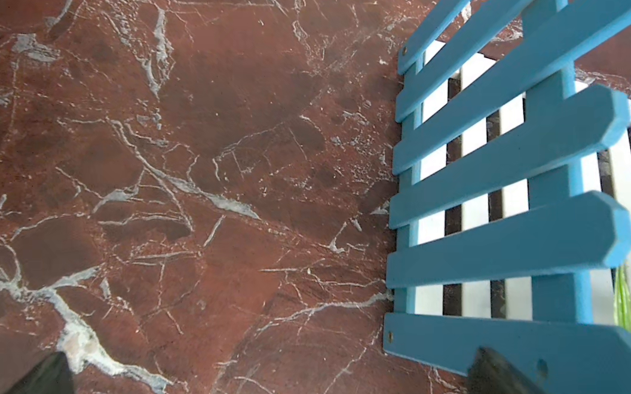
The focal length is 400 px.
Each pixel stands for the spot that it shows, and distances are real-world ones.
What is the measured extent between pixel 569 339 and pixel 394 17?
26.8 centimetres

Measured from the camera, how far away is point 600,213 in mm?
128

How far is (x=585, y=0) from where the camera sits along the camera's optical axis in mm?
150

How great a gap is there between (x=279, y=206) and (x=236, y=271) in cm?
4.8

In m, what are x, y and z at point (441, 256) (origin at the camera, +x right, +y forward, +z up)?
(0.061, 0.215, -0.026)

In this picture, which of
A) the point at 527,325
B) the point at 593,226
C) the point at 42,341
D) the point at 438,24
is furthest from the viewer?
the point at 438,24

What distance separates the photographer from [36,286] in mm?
223

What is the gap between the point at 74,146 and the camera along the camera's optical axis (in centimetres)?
24.1

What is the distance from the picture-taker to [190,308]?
0.246 m

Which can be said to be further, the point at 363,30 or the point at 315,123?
the point at 363,30

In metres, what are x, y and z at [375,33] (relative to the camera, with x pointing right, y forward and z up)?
(0.048, 0.323, 0.127)

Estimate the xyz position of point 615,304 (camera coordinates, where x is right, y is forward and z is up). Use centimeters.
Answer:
(19.7, 30.5, -6.4)

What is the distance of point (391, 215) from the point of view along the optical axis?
0.292 meters

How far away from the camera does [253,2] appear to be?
0.974 feet

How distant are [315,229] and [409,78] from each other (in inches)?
5.25

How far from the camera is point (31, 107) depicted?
0.777 ft

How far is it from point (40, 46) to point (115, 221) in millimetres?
126

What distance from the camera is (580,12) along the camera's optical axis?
149 millimetres

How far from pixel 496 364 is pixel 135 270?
0.206m

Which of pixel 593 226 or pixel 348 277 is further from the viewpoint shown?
pixel 348 277

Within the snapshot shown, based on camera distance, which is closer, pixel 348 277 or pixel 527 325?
pixel 527 325

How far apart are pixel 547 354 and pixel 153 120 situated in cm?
23.5

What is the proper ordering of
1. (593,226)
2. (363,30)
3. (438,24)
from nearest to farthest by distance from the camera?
(593,226) → (438,24) → (363,30)
